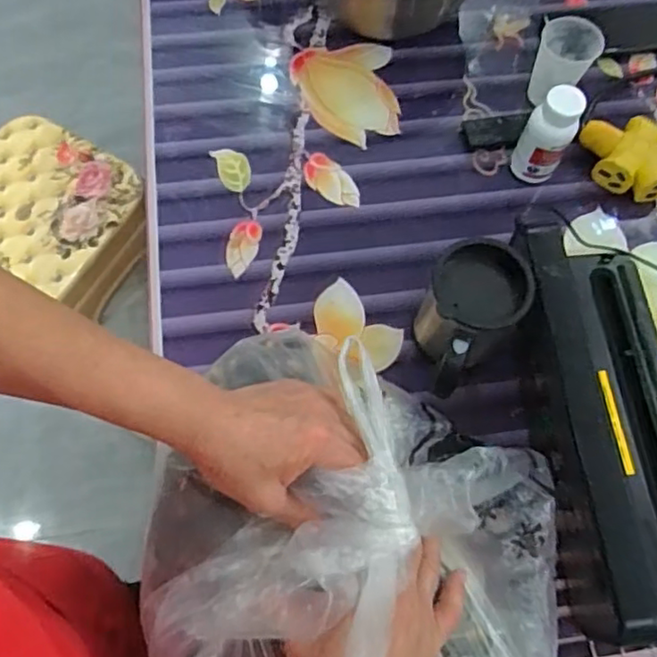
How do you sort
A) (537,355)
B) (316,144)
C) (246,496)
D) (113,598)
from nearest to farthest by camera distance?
(246,496) → (537,355) → (113,598) → (316,144)

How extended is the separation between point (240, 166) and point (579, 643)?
0.570 m

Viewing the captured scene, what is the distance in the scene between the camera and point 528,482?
44.6 centimetres

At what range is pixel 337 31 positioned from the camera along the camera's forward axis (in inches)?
30.40

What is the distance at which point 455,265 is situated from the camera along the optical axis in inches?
21.64

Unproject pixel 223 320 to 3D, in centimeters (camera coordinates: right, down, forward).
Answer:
(-10.6, -0.8, 63.0)

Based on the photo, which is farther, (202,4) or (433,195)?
(202,4)

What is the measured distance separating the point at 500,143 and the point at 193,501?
52.1 centimetres

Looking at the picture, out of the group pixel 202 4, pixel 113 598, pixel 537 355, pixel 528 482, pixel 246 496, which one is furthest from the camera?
pixel 202 4

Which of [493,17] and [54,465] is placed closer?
[493,17]

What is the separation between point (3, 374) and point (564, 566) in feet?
1.546

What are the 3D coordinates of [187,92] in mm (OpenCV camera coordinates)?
(-167, -280, 736)

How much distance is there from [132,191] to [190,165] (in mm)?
230

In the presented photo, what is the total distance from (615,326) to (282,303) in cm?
33.7

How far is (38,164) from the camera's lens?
36.43 inches

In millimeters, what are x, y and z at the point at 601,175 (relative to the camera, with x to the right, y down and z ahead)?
(302, -170, 688)

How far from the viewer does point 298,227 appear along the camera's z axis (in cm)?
67.6

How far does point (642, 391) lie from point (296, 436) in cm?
39.4

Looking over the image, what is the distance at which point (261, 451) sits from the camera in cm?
38.0

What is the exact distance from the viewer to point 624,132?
68.7cm

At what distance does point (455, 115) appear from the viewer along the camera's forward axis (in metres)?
0.733

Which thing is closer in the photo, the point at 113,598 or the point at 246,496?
the point at 246,496

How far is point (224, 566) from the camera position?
392 millimetres
